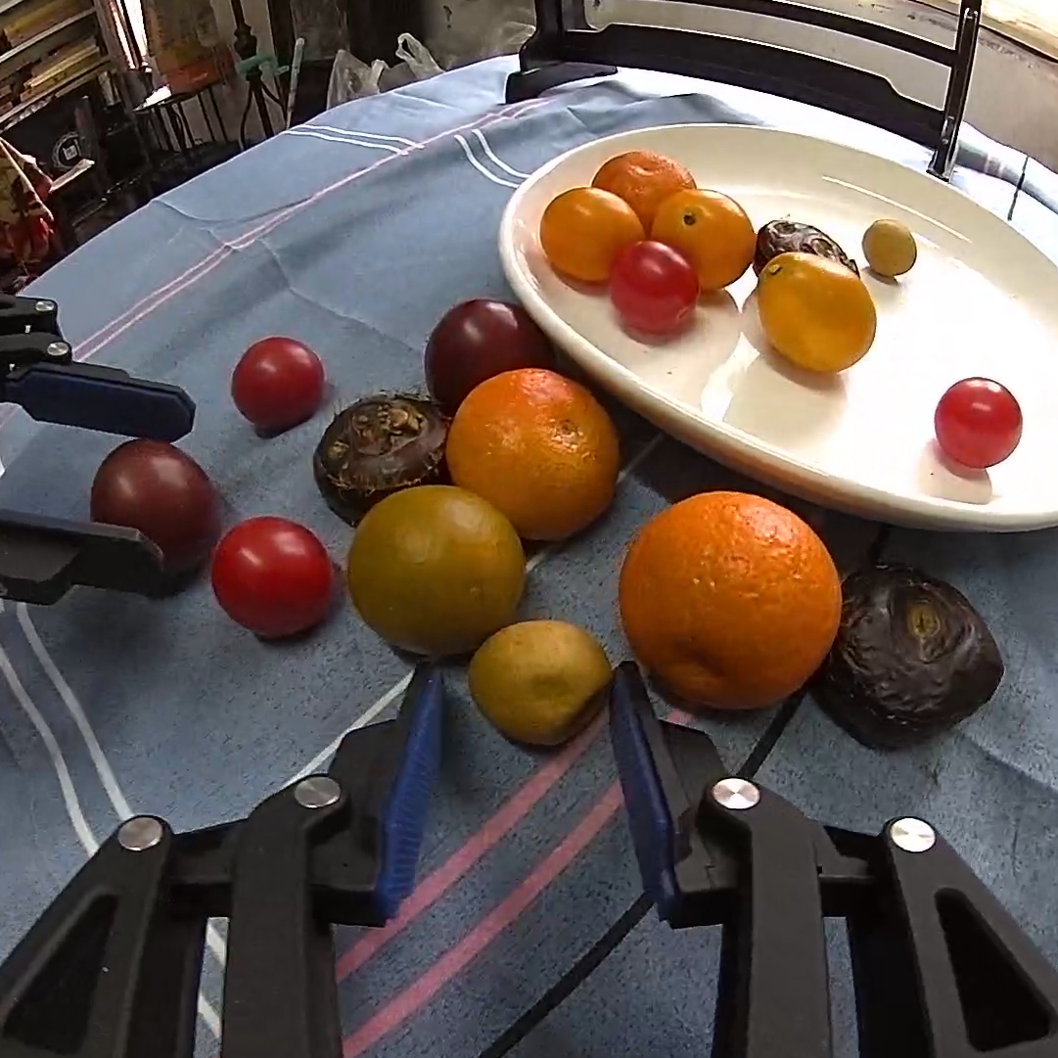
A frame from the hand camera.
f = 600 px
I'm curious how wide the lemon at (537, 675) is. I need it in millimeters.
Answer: 25 millimeters
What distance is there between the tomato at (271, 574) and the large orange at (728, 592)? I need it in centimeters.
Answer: 9.7 centimeters
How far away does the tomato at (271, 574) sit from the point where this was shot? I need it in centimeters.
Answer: 12.9 centimeters
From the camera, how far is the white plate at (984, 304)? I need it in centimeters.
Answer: 19.8 centimeters
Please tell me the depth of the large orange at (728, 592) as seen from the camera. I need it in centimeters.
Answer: 10.1 centimeters
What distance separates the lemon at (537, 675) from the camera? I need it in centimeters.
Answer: 11.1 centimeters
